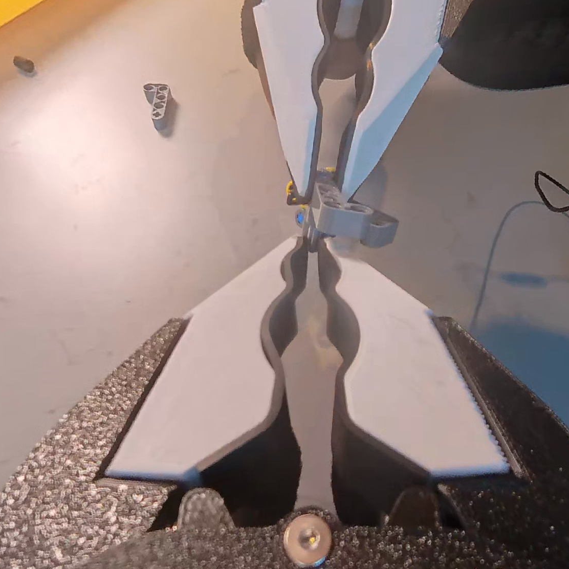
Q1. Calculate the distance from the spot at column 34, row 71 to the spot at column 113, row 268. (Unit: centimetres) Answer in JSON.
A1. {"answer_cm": 16.2}

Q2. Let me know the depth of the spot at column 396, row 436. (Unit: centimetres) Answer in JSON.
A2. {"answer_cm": 6.8}

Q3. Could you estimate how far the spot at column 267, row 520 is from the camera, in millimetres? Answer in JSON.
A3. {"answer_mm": 149}

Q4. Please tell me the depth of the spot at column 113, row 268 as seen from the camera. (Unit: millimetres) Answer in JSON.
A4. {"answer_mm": 203}

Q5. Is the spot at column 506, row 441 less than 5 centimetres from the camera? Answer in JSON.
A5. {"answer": false}

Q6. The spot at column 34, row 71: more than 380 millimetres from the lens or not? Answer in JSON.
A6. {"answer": false}

